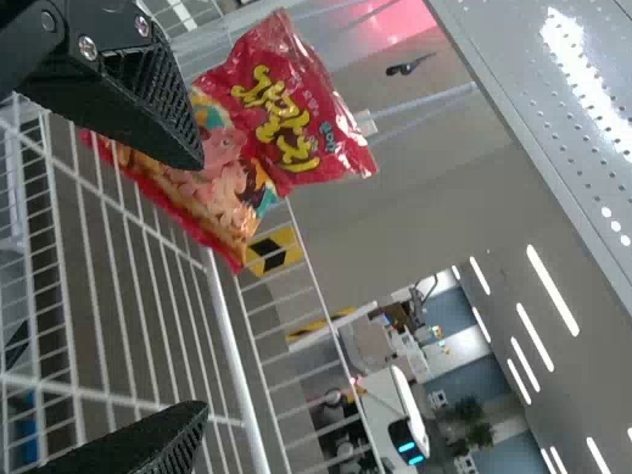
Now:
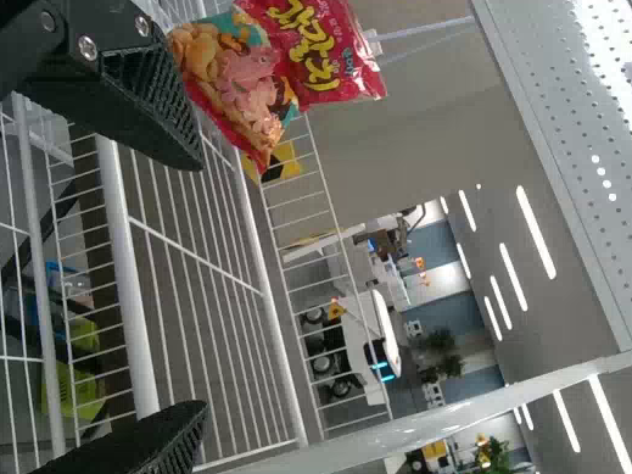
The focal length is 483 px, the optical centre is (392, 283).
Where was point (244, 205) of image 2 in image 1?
[220, 316]
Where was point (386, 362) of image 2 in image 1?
[413, 442]
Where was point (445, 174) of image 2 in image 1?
[450, 242]
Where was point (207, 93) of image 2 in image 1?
[162, 187]
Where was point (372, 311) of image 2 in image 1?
[392, 389]
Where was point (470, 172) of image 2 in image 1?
[479, 236]
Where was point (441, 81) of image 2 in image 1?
[439, 151]
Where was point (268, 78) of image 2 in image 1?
[235, 163]
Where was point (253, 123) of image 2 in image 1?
[221, 216]
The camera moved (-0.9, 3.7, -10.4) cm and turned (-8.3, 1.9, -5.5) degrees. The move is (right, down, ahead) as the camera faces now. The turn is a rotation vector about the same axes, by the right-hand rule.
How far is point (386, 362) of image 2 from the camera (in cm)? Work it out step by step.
Same point in image 1: (413, 442)
Lens distortion: small
Without the rotation = (413, 442) rotated by (8.3, -1.9, 5.5) degrees = (385, 368)
Parallax in y = 368 - 362 = 6 px, too small to triangulate
Depth by eye ≈ 396.4 cm
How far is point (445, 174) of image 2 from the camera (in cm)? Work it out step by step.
Same point in image 1: (450, 242)
Lens distortion: small
Without the rotation = (450, 242) rotated by (8.3, -1.9, 5.5) degrees = (442, 176)
Parallax in x = 442 - 445 = -3 px, too small to triangulate
Depth by eye ≈ 219.7 cm
